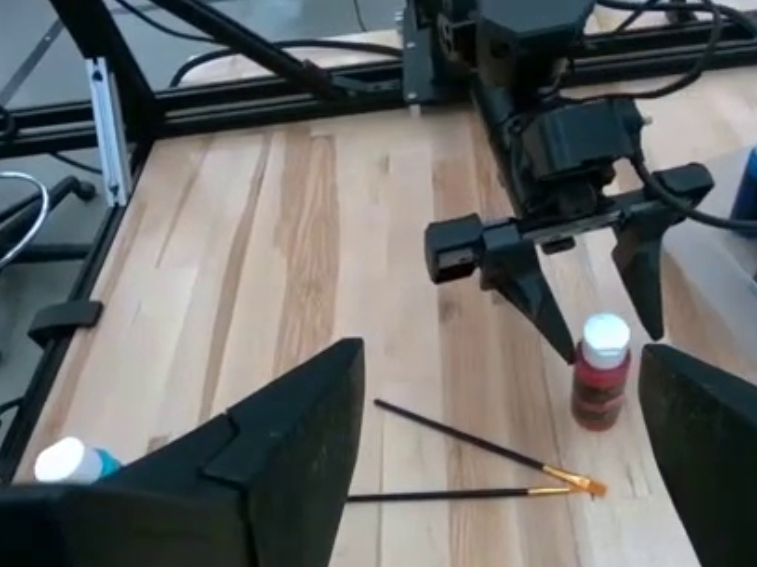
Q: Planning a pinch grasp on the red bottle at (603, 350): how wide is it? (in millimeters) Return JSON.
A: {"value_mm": 32}
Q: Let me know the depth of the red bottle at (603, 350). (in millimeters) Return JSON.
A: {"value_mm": 347}
